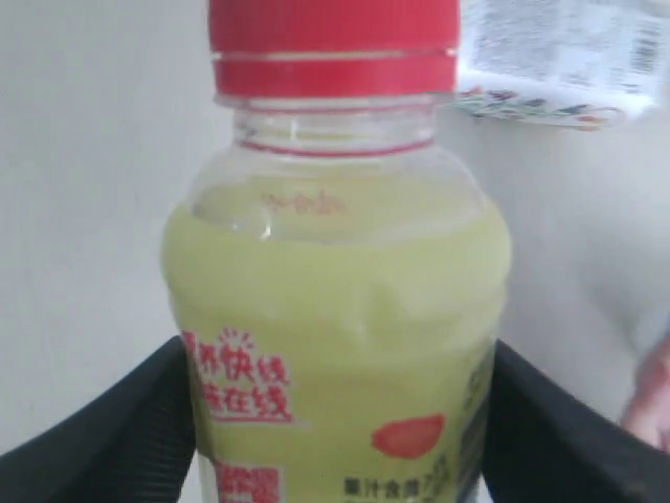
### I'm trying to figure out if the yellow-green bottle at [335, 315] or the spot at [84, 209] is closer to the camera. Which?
the yellow-green bottle at [335, 315]

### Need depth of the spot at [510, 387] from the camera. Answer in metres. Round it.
about 0.10m

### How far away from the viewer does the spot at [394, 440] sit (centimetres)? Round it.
about 8cm

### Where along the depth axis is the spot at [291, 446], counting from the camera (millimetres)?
about 81mm

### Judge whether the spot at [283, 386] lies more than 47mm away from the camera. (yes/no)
yes

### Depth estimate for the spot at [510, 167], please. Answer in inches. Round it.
about 12in

